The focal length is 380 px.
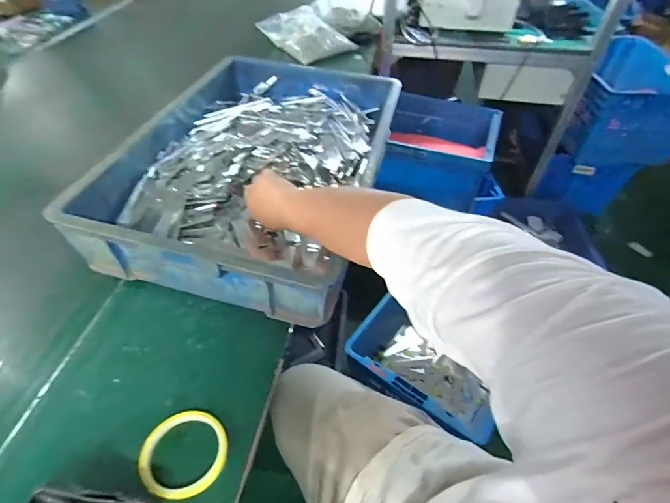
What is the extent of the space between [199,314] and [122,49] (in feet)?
5.030

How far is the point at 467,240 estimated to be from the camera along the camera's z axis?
0.989ft

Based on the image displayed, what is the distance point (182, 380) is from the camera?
1.675 ft

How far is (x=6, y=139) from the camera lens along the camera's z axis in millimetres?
1023

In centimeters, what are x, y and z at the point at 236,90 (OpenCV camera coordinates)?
(-23.0, -37.6, 87.7)

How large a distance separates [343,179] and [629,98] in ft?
4.112

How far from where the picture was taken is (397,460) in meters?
0.511

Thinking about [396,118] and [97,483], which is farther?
[396,118]

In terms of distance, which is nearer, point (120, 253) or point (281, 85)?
point (120, 253)

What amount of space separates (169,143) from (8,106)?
851 millimetres

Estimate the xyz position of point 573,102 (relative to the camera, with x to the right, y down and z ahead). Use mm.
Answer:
(1044, -651, 1646)

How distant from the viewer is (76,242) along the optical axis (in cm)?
58.8

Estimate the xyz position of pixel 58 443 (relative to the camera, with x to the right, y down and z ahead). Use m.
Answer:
(-0.332, 0.230, 0.452)

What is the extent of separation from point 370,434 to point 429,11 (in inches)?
56.34

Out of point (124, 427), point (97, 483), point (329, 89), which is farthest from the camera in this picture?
point (329, 89)

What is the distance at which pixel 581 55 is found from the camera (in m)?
1.233

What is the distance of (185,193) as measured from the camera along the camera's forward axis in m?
0.672

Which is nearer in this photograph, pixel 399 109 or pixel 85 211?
pixel 85 211

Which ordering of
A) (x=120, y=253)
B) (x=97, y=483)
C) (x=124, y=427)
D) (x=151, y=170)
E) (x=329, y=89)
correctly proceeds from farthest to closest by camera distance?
1. (x=329, y=89)
2. (x=151, y=170)
3. (x=120, y=253)
4. (x=124, y=427)
5. (x=97, y=483)

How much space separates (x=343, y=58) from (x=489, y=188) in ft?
2.394

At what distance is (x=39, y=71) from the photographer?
129.4 centimetres

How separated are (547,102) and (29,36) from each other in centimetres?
212.9

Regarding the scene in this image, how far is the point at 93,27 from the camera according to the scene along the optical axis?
1490 millimetres
